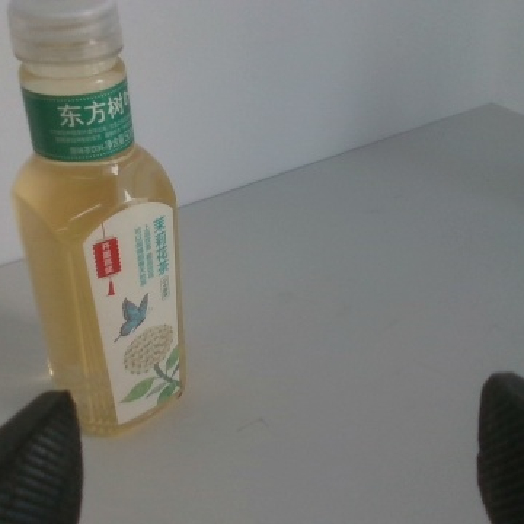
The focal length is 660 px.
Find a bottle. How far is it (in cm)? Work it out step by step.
Location: (95, 205)
Endpoints: (19, 226), (174, 192)
Apparent size = sqrt((174 - 19)**2 + (226 - 192)**2) = 159 px
Actual size ~ 6.7 cm
Depth = focal length * actual size / apparent size = 660 * 6.7 / 159 = 27.8 cm
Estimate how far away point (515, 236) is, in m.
0.513
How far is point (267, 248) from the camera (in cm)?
49.9
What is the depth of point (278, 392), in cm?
37.2
